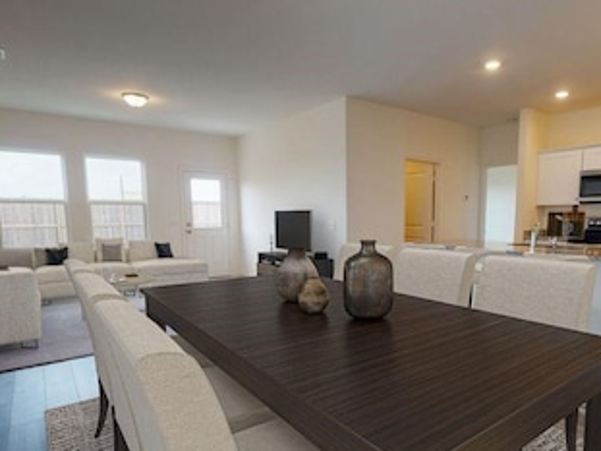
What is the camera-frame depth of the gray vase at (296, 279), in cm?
192.1
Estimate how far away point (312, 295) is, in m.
1.737
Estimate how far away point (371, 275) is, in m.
1.600
